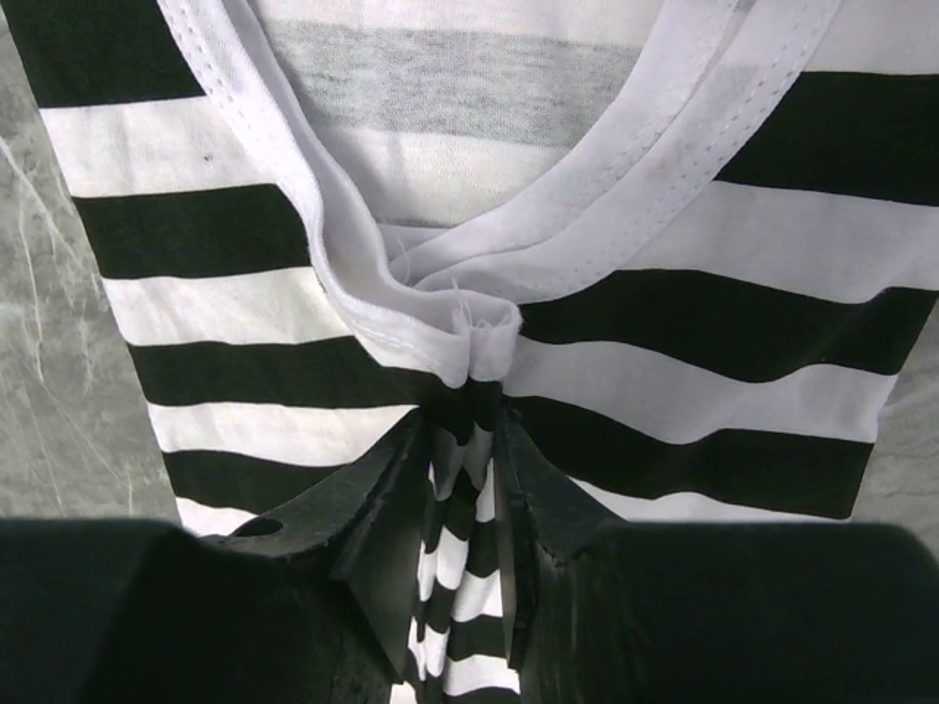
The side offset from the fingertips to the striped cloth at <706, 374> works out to 6 cm to the right.
